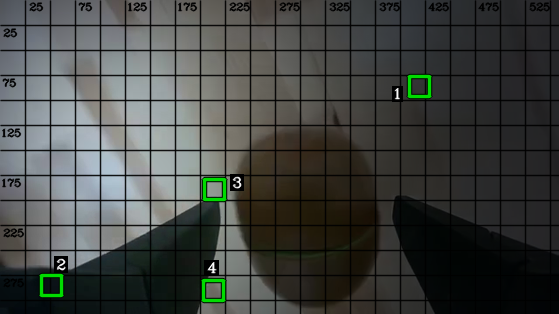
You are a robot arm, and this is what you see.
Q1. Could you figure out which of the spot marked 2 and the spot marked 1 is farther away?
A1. the spot marked 1

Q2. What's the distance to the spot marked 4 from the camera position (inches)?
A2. approx. 5.9 in

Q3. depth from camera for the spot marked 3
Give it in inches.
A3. approx. 5.4 in

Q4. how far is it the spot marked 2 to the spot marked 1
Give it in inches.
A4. approx. 5.0 in

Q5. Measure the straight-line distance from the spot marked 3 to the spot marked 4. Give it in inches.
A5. approx. 2.2 in

